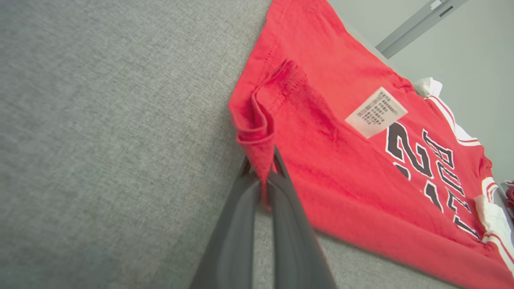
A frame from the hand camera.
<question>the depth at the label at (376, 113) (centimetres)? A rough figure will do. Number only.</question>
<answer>13</answer>
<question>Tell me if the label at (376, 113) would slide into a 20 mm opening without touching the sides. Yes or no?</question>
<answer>no</answer>
